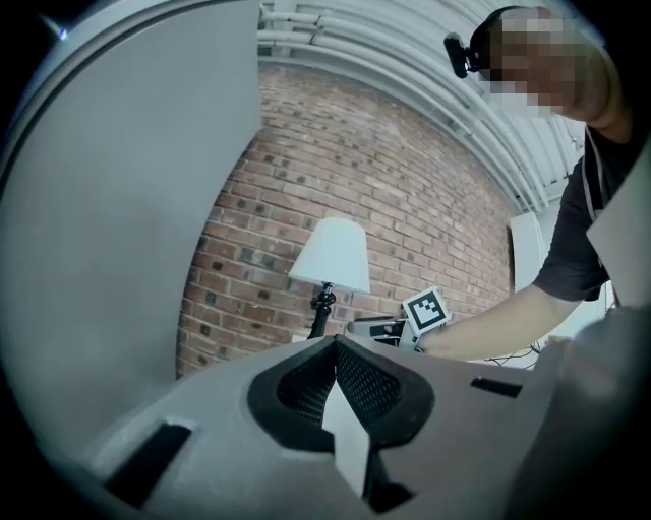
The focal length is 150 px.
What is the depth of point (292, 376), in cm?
6.1
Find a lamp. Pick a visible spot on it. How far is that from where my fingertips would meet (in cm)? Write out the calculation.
Where the fingertips would meet: pixel (339, 330), depth: about 11.0 cm
Lamp: pixel (333, 259), depth: about 33.3 cm
Forward = object depth - fingertip depth = 33.3 - 11.0 = 22.3 cm
Right of the fingertips: about 0.2 cm
Down from the fingertips: about -5.5 cm
Straight-line distance = sqrt(forward^2 + right^2 + down^2) = sqrt(22.3^2 + 0.2^2 + (-5.5)^2) = 23.0 cm
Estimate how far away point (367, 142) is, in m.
0.677
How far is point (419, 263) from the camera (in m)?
0.644
